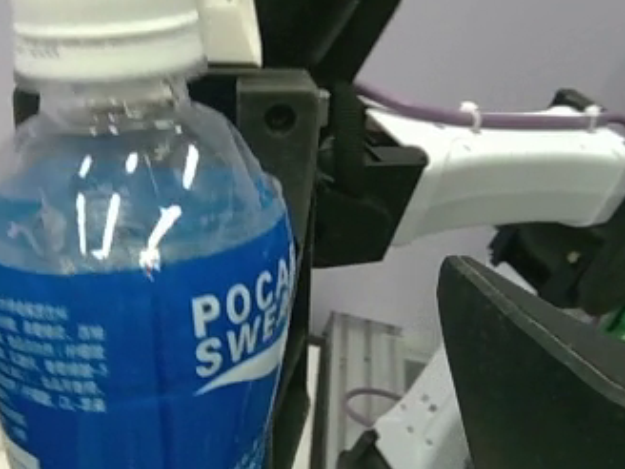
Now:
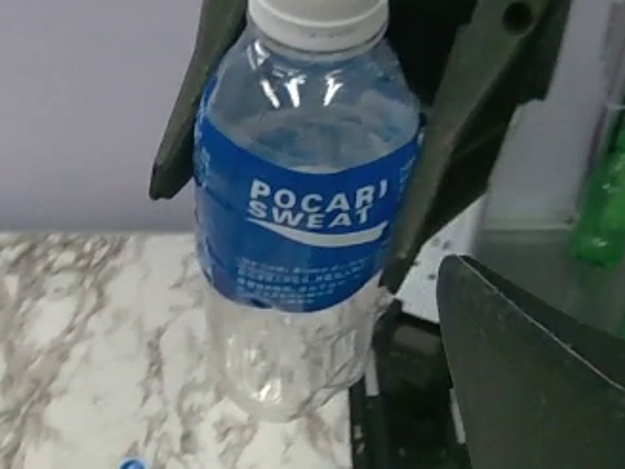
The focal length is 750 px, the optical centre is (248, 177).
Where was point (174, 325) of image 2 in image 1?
hidden
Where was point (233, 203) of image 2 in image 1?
moved
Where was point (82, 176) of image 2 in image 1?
hidden
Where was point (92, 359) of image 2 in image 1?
hidden
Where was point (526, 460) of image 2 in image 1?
on the gripper
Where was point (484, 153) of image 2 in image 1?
moved
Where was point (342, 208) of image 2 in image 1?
out of view
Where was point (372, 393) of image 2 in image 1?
out of view
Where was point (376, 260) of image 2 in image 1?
moved
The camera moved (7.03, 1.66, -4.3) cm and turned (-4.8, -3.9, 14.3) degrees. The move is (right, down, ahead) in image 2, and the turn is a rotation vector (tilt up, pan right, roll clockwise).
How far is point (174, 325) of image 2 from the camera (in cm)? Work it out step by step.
Match in image 1: hidden, so can't triangulate
Depth by eye: about 84.3 cm
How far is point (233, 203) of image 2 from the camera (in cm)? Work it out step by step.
Match in image 1: it moved, so can't triangulate
Depth by eye: about 19.0 cm
